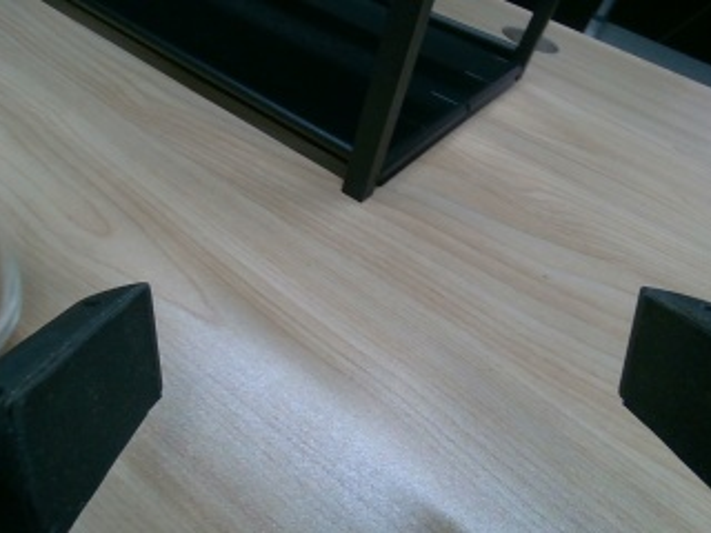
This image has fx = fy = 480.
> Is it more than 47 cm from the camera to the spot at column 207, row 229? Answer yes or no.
No
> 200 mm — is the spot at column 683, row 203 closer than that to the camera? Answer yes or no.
No
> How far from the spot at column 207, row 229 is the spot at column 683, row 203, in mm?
291 mm
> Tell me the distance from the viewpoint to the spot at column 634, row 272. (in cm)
24.1 cm
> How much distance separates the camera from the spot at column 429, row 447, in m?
0.148 m
